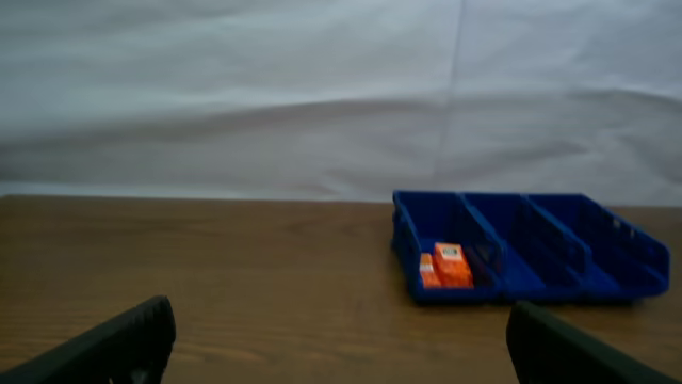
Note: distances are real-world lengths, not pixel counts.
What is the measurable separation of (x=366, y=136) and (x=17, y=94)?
0.583 m

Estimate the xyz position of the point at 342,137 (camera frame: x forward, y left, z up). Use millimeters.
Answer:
(598, -16, 96)

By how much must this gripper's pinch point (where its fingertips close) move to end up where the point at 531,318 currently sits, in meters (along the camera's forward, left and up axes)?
(-0.014, -0.047, 0.005)

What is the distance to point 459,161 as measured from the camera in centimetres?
62.1

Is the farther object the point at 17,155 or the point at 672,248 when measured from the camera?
the point at 17,155

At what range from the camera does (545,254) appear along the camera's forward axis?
44.9 cm

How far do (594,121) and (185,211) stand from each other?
729 mm

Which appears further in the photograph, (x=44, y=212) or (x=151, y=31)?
(x=44, y=212)

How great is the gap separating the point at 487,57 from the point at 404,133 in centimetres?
17.6

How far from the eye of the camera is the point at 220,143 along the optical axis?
60.2 cm

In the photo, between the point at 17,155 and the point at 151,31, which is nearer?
the point at 151,31

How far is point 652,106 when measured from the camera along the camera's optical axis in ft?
1.959

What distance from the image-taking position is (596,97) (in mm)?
585

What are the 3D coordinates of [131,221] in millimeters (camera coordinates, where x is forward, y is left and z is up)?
(559, 329, -46)

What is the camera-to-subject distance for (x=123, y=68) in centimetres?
55.6

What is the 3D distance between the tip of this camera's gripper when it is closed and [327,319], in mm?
305

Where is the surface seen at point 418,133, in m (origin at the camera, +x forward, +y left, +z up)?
(0.596, -0.146, 0.102)

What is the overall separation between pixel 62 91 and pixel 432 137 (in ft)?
2.052

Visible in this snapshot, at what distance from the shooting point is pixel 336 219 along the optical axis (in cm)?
59.2

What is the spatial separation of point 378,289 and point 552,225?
237mm

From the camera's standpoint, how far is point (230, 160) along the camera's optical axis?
2.018ft

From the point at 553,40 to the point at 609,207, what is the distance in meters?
0.352

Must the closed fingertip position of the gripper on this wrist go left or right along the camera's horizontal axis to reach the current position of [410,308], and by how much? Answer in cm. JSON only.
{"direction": "right", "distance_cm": 9.0}

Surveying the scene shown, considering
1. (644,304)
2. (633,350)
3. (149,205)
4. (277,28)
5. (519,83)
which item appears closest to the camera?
(633,350)

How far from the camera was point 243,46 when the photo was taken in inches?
21.35

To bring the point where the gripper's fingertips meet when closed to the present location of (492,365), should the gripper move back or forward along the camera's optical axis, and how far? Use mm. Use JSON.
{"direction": "forward", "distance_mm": 240}

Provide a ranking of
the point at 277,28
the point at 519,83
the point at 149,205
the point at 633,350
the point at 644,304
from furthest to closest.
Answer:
the point at 149,205
the point at 519,83
the point at 277,28
the point at 644,304
the point at 633,350
